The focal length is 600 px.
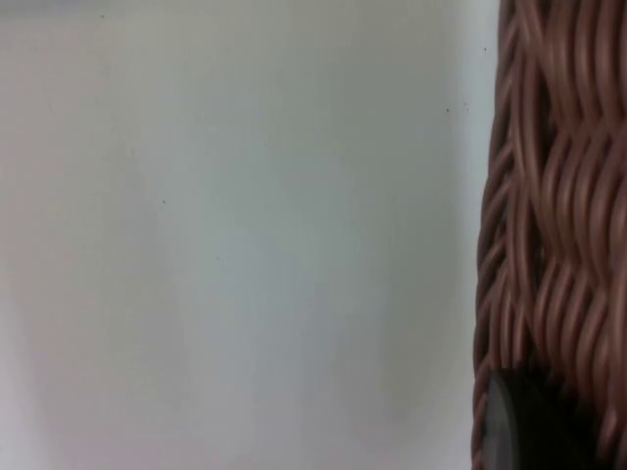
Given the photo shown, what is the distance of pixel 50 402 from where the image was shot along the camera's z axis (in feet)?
0.735

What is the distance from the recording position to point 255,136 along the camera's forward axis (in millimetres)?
247

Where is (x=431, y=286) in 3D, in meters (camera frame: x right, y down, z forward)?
(0.057, 0.020, 0.299)

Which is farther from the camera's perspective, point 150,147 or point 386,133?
point 386,133

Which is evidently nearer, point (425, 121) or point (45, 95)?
point (45, 95)

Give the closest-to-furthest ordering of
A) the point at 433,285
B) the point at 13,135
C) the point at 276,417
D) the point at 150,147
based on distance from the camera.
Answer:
the point at 13,135, the point at 150,147, the point at 276,417, the point at 433,285

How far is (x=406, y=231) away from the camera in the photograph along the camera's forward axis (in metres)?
0.288

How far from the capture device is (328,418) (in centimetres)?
28.1

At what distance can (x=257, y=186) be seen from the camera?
0.250m

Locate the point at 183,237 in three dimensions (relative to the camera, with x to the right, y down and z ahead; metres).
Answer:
(-0.053, -0.003, 0.238)

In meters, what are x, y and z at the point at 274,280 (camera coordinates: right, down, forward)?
(-0.018, 0.015, 0.259)

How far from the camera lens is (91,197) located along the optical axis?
0.725ft

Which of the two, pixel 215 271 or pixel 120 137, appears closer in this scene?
pixel 120 137

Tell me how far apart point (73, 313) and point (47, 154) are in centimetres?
5.9

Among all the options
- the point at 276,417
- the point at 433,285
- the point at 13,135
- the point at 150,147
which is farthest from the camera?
the point at 433,285

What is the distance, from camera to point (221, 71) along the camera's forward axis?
0.237 metres

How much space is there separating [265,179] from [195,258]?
0.044 m

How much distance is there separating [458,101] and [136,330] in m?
0.181

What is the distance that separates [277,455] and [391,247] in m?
0.109

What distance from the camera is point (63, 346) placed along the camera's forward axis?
22.3 cm

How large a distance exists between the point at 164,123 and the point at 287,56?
0.059m

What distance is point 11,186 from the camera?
20.9 centimetres

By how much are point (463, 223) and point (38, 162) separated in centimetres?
19.5
